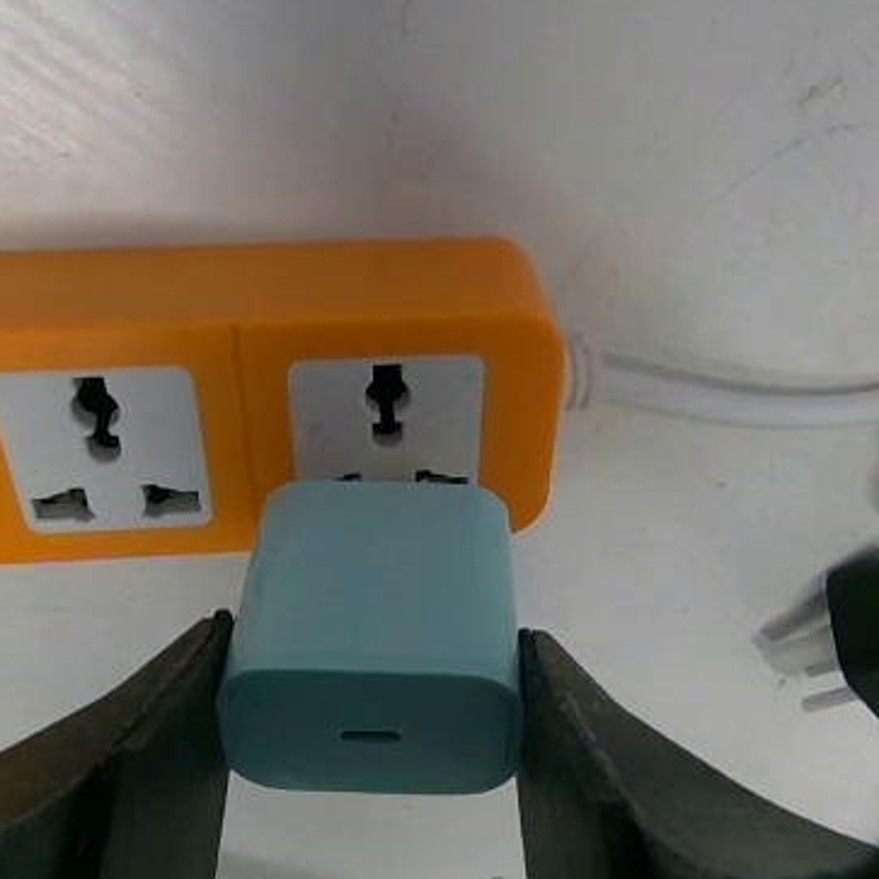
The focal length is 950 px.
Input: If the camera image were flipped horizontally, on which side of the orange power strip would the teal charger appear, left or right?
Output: left
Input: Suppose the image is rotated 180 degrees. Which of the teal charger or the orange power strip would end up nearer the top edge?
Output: the teal charger
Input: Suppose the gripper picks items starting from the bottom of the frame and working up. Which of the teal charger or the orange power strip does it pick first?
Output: the teal charger
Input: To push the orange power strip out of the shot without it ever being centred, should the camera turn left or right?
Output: right
